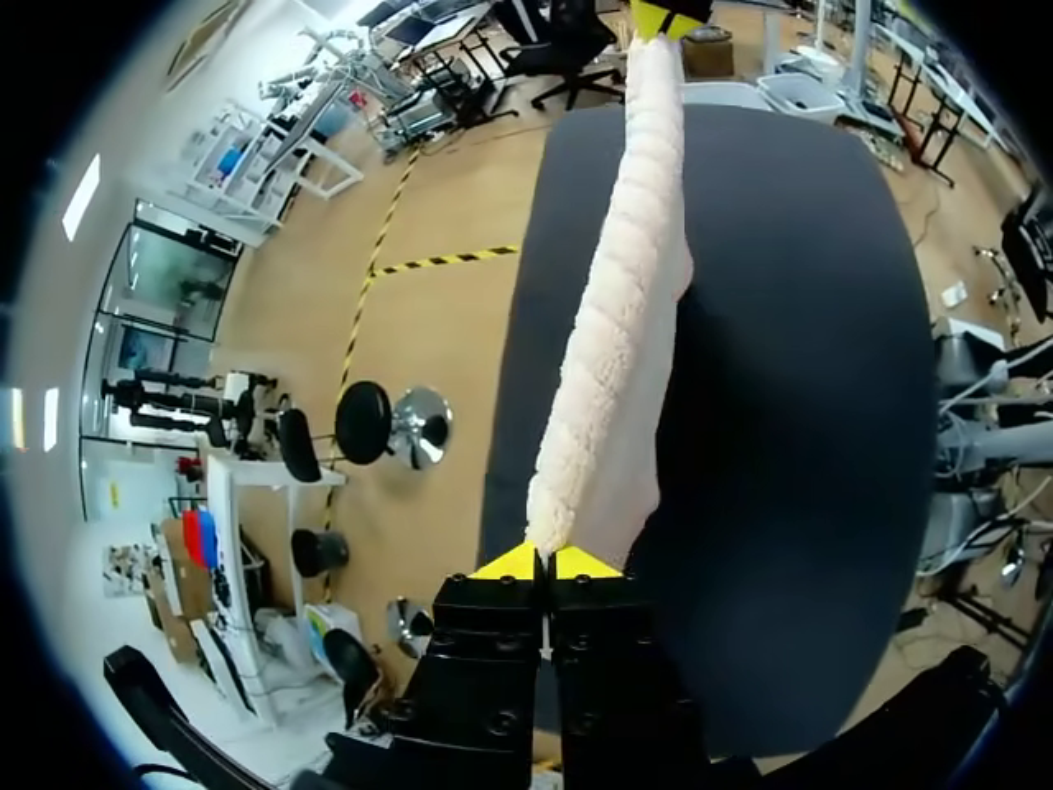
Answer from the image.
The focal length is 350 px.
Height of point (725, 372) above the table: 0 mm
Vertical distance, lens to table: 439 mm
